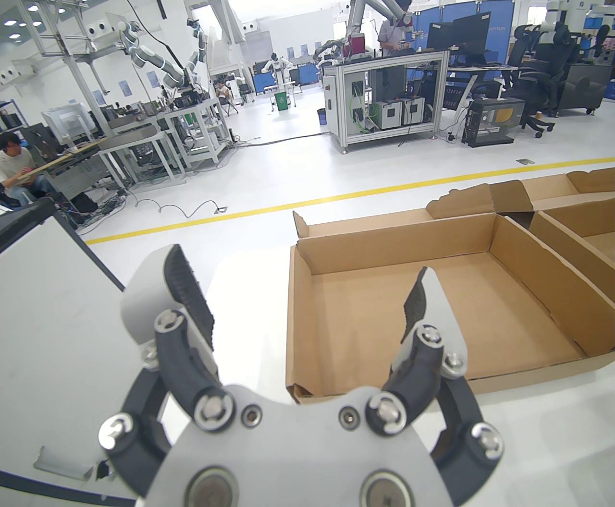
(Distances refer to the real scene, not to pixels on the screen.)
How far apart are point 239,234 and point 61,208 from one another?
8.277 feet

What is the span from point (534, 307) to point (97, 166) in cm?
460.9

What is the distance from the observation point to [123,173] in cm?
357.0

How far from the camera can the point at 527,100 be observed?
2.487 meters

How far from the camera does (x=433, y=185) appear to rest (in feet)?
6.597

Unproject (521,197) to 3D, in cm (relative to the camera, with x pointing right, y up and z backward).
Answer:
(34.4, 9.3, -33.7)

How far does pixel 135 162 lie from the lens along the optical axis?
3603mm

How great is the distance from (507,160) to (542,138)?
2.943 feet

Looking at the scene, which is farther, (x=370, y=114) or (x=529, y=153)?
(x=370, y=114)

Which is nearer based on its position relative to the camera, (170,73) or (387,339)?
(387,339)

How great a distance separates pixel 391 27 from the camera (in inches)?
102.22

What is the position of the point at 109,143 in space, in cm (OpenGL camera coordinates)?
(-263.4, 157.7, -302.0)

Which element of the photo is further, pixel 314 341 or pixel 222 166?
pixel 222 166

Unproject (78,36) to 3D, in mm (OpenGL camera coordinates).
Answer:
(-3060, 3040, -2712)

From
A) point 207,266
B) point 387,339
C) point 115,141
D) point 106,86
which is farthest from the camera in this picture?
point 106,86

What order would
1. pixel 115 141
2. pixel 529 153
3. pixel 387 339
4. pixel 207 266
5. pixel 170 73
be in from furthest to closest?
1. pixel 115 141
2. pixel 170 73
3. pixel 529 153
4. pixel 207 266
5. pixel 387 339

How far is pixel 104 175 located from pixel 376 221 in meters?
4.269

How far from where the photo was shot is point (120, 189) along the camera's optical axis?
342.4cm

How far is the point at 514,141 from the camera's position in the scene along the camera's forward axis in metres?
2.430

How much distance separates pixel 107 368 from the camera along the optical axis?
439mm

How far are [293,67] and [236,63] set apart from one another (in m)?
1.339

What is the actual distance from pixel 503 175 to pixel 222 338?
2.690 meters

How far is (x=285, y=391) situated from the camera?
0.879 ft
